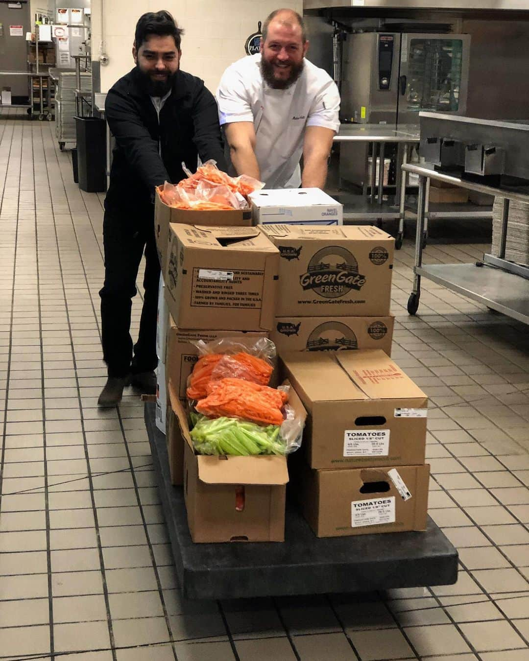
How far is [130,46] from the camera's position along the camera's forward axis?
357 inches

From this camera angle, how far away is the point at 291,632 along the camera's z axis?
223cm

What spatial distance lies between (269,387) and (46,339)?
2532mm

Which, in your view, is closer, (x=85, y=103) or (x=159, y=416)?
(x=159, y=416)

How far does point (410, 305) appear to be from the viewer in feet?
17.3

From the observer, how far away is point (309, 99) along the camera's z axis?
3.45 m

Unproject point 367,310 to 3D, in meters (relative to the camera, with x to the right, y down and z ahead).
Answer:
(0.31, -0.06, 2.53)

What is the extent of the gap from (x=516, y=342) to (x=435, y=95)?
4.79 m

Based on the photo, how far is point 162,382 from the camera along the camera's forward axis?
2885 mm

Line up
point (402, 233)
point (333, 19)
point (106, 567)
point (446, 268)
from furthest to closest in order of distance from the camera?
point (333, 19) > point (402, 233) > point (446, 268) > point (106, 567)

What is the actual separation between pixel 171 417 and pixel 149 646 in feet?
2.23

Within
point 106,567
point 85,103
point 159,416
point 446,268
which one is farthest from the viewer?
point 85,103

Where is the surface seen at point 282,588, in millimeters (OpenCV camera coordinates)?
(46, 649, 2121)

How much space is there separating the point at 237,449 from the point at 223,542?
26cm

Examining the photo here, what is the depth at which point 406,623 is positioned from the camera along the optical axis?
2.28 m

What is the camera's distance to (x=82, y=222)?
7887 mm

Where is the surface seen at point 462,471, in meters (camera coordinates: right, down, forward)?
(0.75, 0.53, 3.20)

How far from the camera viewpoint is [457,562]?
2211 millimetres

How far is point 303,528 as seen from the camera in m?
2.29

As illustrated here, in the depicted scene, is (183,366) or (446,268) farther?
(446,268)

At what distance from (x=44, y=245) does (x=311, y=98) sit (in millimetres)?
4022

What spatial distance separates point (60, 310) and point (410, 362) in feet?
7.06

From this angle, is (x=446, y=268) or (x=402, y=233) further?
(x=402, y=233)
